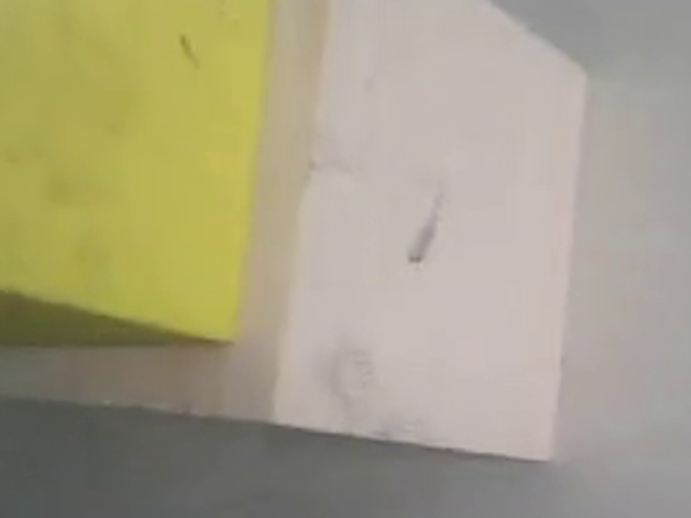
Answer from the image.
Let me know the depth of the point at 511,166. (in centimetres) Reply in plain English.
The depth is 22.3 cm.
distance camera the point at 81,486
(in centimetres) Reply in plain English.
Close to 32.0 cm.
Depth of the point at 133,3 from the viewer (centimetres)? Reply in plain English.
17.4 cm or so.
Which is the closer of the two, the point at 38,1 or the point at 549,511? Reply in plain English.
Looks like the point at 38,1.
